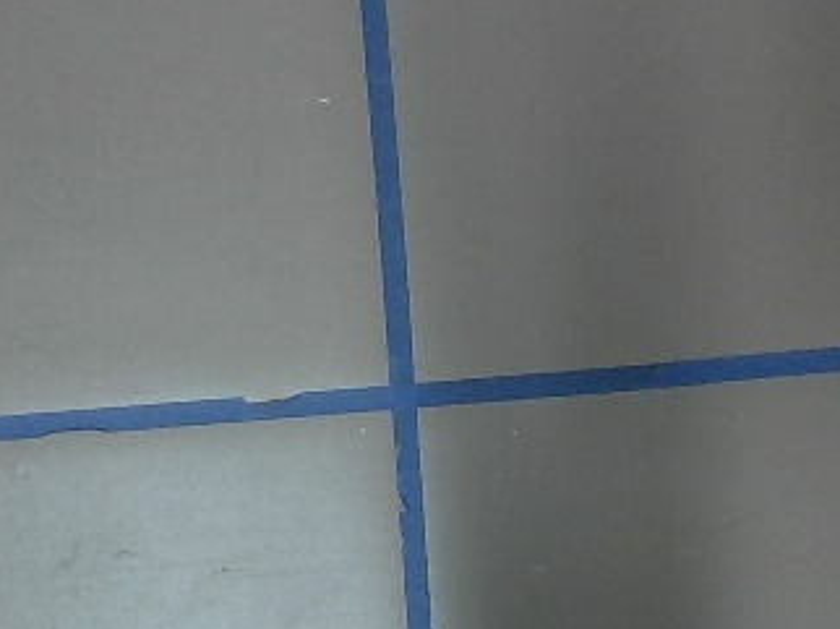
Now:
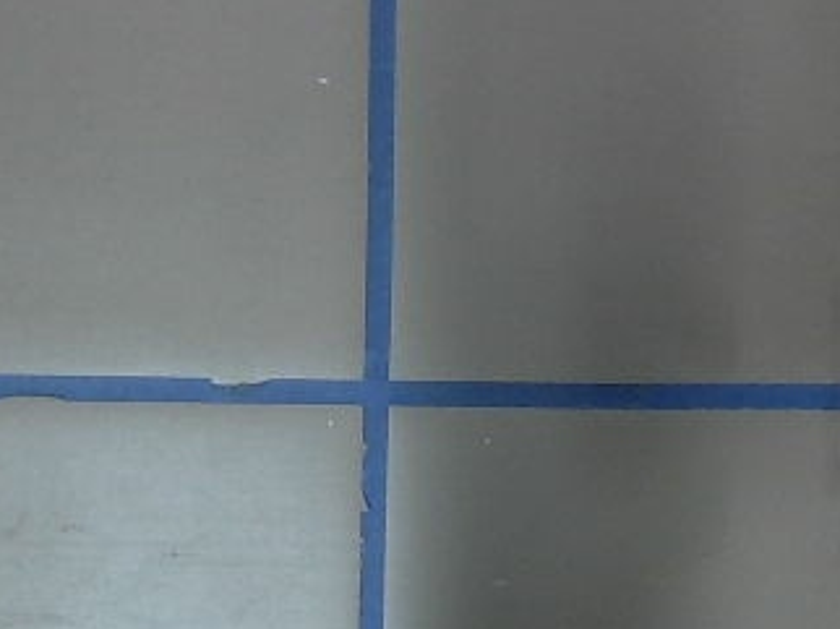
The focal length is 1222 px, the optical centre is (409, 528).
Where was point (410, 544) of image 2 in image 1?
[450, 538]
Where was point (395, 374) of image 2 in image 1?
[420, 377]
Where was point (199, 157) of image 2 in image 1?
[213, 187]
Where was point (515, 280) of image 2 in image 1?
[527, 275]
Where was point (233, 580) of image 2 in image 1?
[283, 589]
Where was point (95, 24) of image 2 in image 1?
[102, 69]
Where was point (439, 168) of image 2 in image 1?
[445, 174]
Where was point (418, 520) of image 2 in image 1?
[455, 515]
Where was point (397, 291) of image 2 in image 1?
[415, 296]
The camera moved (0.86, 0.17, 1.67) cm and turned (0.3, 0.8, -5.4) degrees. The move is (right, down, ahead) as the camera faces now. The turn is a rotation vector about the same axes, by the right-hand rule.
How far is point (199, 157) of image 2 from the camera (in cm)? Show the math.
Same point in image 1: (213, 187)
Lens distortion: small
Without the rotation = (213, 187) rotated by (-0.3, -0.8, 5.4) degrees = (229, 175)
Disparity in x = 229 - 199 = 30 px
Pixels from centre = 229 - 409 = -180 px
Depth = (focal length * move right - pixels from centre * move ahead) / disparity = (1222 * 0.86 - (-180) * 1.67) / 30 = (1050.92 - (-300.6)) / 30 = 1351.52 / 30 = 45.1 cm
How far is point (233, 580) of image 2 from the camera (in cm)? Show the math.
Same point in image 1: (283, 589)
Lens distortion: small
Without the rotation = (283, 589) rotated by (-0.3, -0.8, 5.4) degrees = (260, 583)
Disparity in x = 260 - 233 = 27 px
Pixels from centre = 260 - 409 = -149 px
Depth = (focal length * move right - pixels from centre * move ahead) / disparity = (1222 * 0.86 - (-149) * 1.67) / 27 = (1050.92 - (-248.83)) / 27 = 1299.75 / 27 = 48.1 cm
